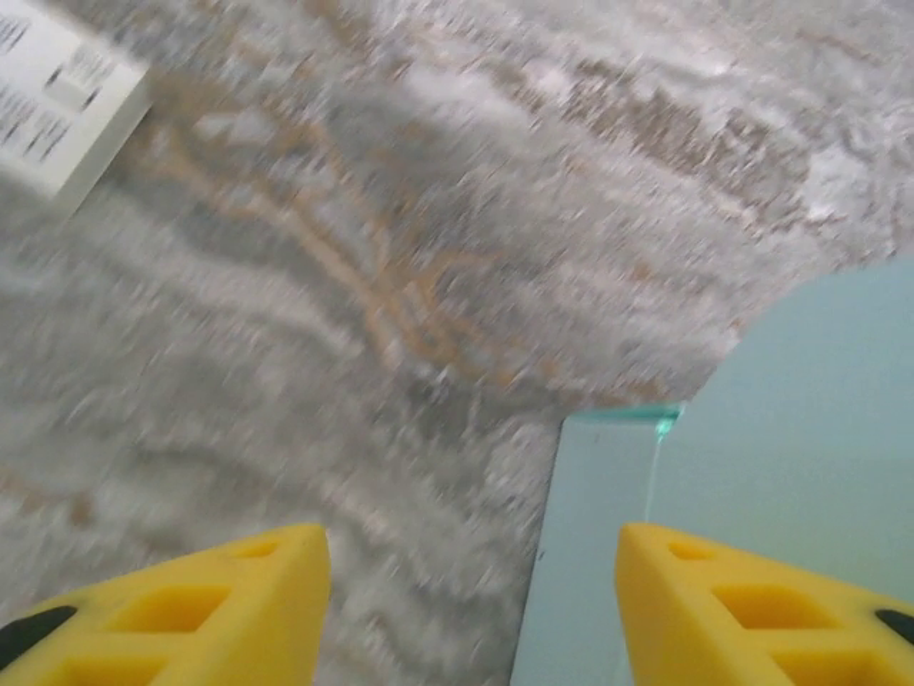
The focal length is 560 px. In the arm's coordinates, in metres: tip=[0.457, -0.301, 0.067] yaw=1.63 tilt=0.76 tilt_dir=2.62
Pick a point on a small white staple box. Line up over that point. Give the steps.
Small white staple box: pixel (74, 96)
Going straight down, the gripper lands at: (382, 519)
Error right in the picture ≈ -0.067 m
Error up in the picture ≈ 0.079 m
Picture right, in the arm's axes = (cos(yaw), sin(yaw)) = (cos(1.63), sin(1.63)) = (-0.059, 0.998)
Picture up, in the arm's axes = (-sin(yaw), cos(yaw)) = (-0.998, -0.059)
Move = error right × picture right + error up × picture up = -0.067 × (-0.059, 0.998) + 0.079 × (-0.998, -0.059) = (-0.075, -0.072) m
Target = tip + move = (0.457, -0.301) + (-0.075, -0.072) = (0.382, -0.373) m
Distance to move = √((-0.075)² + (-0.072)²) = 0.104 m
Lined up to begin with (within 0.02 m)? 0.104 ≥ 0.02, so no
